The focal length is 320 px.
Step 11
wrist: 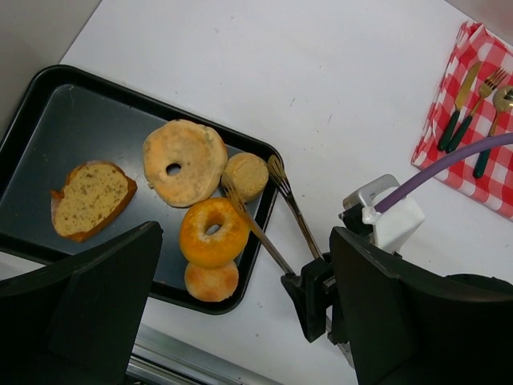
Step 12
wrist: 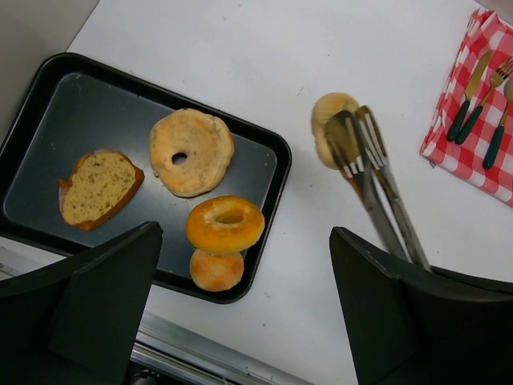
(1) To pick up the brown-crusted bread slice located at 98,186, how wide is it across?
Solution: 2.9 in
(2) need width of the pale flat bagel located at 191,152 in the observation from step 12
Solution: 4.2 in
